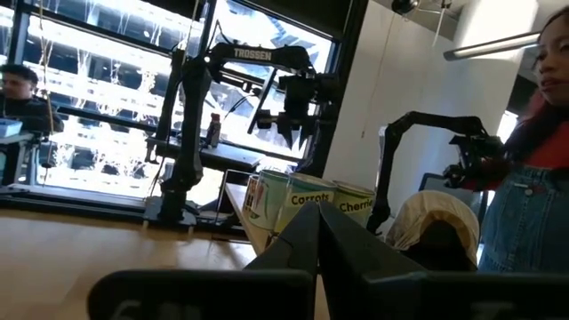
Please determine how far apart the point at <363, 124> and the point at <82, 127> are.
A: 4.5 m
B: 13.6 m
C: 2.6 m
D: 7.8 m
C
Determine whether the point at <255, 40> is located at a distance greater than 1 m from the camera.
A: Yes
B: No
A
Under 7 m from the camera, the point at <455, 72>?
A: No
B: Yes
B
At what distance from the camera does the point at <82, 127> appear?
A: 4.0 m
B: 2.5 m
B
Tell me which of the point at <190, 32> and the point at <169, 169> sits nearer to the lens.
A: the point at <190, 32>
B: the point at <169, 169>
B
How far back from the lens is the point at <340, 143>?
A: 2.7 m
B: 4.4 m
A
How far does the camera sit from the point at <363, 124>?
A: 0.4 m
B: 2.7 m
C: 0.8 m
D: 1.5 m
B
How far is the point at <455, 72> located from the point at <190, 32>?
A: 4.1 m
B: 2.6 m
B
